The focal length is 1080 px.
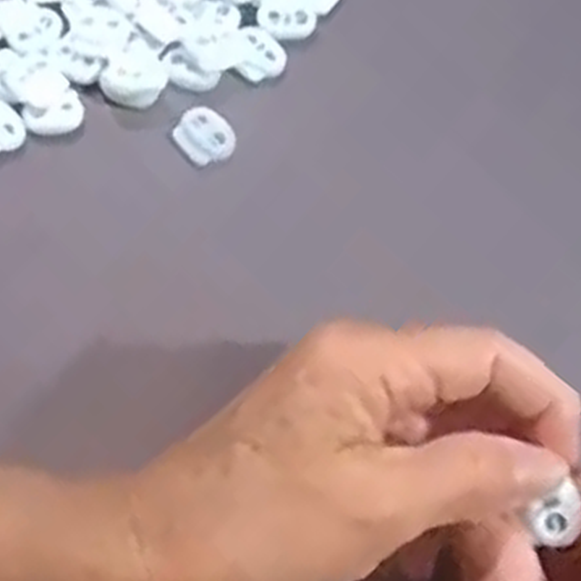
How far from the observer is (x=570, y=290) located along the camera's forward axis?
1.792 ft

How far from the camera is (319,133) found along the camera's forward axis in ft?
1.67

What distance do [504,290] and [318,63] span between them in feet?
0.48

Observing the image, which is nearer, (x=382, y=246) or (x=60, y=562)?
(x=60, y=562)

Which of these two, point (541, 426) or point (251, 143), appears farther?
point (251, 143)

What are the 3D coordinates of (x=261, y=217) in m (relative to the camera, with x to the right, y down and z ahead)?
(-0.014, -0.034, 0.508)

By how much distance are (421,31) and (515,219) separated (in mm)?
102

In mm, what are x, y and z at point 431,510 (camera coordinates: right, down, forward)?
(34, 54, 268)

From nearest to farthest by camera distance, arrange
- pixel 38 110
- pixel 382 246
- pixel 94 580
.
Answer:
pixel 94 580, pixel 38 110, pixel 382 246

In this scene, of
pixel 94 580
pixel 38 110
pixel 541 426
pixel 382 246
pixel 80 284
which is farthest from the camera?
pixel 382 246

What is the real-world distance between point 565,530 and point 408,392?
0.06 meters

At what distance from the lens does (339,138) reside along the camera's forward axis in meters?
0.51

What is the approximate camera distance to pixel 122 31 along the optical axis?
0.40m

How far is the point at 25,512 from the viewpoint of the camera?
0.26 metres

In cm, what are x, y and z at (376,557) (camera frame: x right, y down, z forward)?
(2.1, 6.6, 26.8)

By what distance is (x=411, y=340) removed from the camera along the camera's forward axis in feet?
0.92

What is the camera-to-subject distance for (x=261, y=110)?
49.2 cm

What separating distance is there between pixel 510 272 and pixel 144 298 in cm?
18.2

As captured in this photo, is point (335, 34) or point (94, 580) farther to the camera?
point (335, 34)

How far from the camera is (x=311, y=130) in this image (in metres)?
0.51

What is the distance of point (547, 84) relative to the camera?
0.55m

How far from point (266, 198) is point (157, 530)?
0.27 m
